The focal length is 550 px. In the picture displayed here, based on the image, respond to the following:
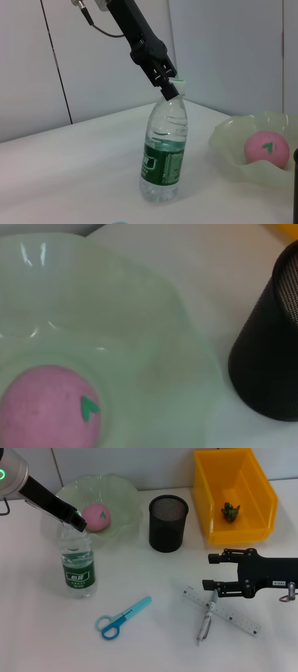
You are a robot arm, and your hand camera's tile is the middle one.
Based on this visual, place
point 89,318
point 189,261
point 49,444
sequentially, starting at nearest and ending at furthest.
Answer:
1. point 49,444
2. point 89,318
3. point 189,261

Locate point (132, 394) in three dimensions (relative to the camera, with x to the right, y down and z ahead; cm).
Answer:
(-1.1, 4.1, 38.4)

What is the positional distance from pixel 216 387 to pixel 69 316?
0.124 metres

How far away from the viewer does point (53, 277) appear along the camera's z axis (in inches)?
15.32

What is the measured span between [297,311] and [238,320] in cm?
4.5

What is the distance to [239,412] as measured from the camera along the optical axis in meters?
0.392

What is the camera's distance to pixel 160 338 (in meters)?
0.380

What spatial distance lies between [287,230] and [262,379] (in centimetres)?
16.3

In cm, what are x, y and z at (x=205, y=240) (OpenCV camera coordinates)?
(4.6, -7.9, 46.7)

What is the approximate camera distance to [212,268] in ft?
1.486

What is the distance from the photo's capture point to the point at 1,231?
0.392 metres

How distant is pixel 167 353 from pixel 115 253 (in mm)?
78

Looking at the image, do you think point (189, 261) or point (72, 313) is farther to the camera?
point (189, 261)

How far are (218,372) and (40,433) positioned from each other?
0.117 m

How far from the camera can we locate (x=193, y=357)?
36.0cm

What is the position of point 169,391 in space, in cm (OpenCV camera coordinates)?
(1.4, 3.7, 36.7)

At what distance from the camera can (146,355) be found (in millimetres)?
388

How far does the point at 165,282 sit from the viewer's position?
37.9cm

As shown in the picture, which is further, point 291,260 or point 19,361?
point 19,361

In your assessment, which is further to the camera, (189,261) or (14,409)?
(189,261)

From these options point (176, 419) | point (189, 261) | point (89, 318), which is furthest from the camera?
point (189, 261)

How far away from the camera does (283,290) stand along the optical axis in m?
0.378

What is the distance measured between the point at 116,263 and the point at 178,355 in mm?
78
